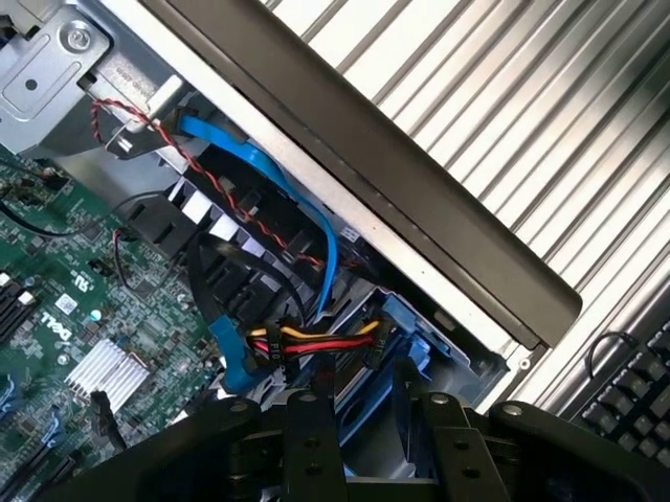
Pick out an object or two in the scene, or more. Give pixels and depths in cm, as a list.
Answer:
- finned silver heat sink (105, 371): 30.8 cm

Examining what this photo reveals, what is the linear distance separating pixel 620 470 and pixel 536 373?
0.323 m

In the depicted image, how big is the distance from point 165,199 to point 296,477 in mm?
208

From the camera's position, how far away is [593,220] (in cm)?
36.6

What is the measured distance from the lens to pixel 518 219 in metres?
0.363

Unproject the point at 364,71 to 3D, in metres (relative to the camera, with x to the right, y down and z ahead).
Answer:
(0.026, -0.158, 0.352)

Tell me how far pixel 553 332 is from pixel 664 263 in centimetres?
27.5

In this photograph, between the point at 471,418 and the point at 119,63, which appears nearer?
the point at 471,418

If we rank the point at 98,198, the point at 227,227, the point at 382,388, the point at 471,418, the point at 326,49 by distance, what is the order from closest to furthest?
the point at 471,418 → the point at 382,388 → the point at 227,227 → the point at 98,198 → the point at 326,49

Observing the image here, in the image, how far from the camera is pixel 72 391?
0.312m

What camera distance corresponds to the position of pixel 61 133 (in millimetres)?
241

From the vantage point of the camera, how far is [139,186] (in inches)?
12.88

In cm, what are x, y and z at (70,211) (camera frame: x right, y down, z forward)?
(-20.3, -3.4, 31.4)

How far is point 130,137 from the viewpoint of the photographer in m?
0.180

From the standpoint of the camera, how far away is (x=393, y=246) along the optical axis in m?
0.178

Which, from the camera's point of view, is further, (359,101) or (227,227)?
(227,227)

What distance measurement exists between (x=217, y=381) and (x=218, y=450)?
194 mm

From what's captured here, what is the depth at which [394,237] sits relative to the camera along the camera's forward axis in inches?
7.00
